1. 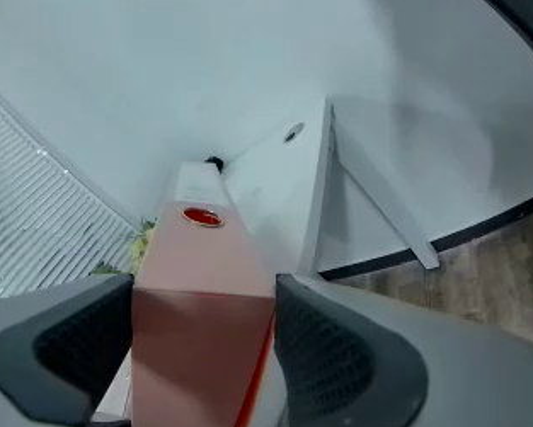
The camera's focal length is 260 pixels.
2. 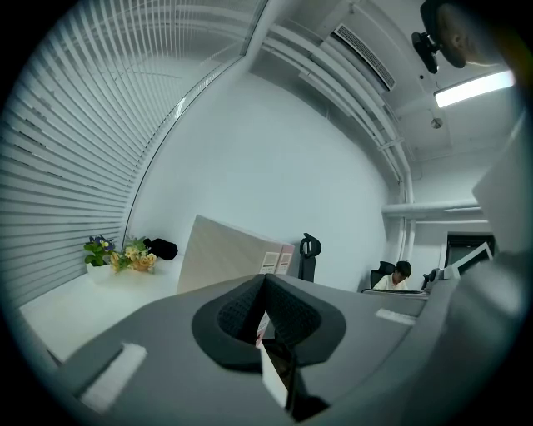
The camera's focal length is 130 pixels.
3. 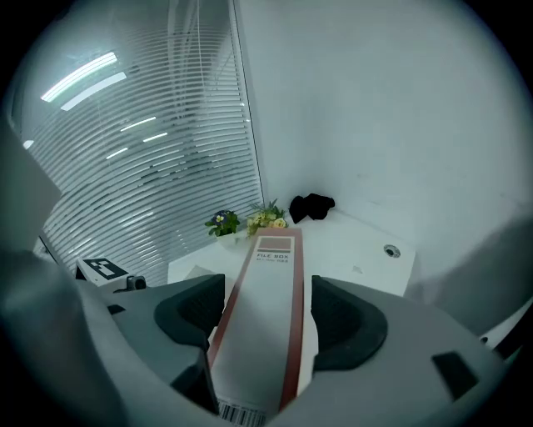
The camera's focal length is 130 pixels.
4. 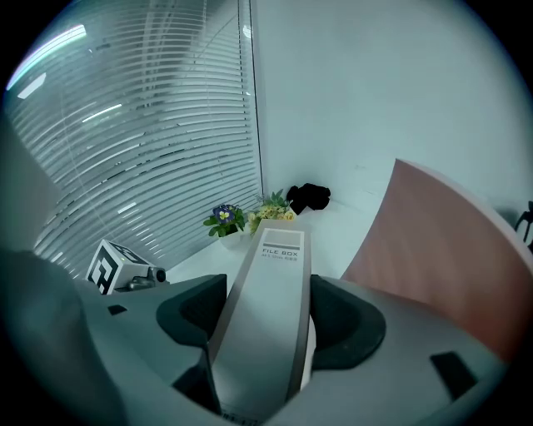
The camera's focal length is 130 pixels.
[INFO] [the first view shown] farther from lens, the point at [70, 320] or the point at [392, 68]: the point at [392, 68]
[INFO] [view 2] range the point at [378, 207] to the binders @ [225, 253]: 242.3 cm
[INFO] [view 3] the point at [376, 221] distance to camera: 43.9 cm
